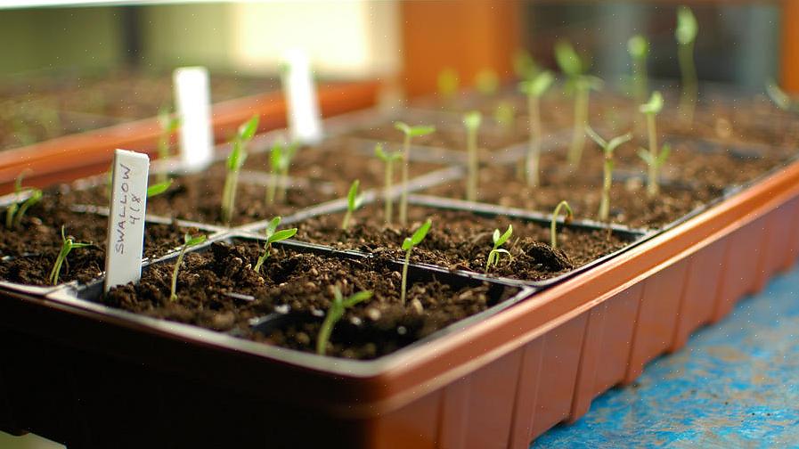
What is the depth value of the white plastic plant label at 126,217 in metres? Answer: The camera is 0.528 m from the white plastic plant label at 126,217.
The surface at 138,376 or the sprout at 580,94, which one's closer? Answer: The surface at 138,376.
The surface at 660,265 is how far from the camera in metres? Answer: Looks like 0.582 m.
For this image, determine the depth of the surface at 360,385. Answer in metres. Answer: It's roughly 0.445 m from the lens.
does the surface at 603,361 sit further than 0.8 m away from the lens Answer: nope
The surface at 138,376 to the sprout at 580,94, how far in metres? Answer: ~0.415 m
